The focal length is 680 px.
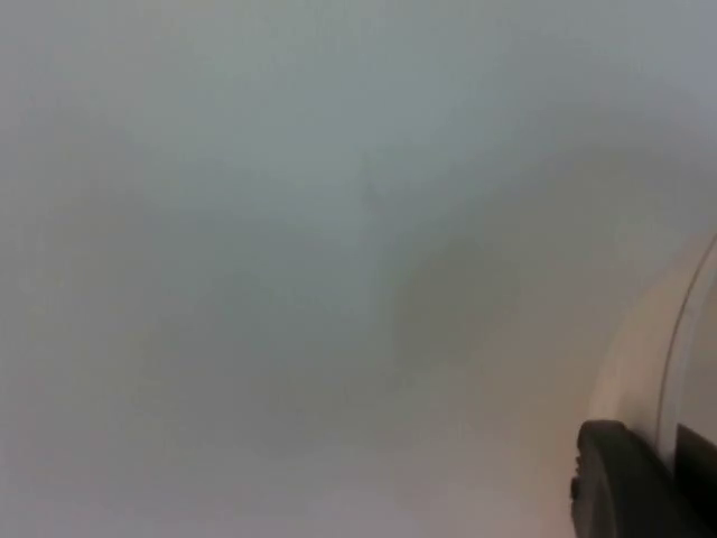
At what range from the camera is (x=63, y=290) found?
155mm

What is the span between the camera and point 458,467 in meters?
0.166

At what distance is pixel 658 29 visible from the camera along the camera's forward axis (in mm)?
205

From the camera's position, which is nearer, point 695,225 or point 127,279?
point 127,279

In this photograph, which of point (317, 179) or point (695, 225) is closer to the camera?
point (317, 179)

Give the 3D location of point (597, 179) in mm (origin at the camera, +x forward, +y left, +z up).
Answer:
(190, -65, 28)

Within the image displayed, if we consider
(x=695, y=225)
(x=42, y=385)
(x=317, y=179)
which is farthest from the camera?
(x=695, y=225)

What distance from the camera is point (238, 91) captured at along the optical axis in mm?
173

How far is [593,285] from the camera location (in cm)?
18.4

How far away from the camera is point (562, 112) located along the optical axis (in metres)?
0.192

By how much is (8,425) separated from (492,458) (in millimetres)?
110

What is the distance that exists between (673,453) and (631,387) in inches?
0.98

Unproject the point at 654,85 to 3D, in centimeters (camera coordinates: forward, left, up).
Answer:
(20.1, -8.4, 5.7)

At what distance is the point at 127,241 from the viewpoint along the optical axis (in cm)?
16.0

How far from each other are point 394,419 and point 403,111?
0.080m

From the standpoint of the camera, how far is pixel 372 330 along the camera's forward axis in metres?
0.168

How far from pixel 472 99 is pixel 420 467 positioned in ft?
0.321

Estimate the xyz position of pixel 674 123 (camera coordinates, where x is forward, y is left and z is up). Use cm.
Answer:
(20.0, -9.0, 4.5)

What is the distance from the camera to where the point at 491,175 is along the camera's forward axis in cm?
18.4

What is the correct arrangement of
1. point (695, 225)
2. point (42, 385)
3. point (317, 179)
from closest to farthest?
point (42, 385)
point (317, 179)
point (695, 225)

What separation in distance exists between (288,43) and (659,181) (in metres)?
0.109

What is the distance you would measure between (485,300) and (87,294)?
96mm
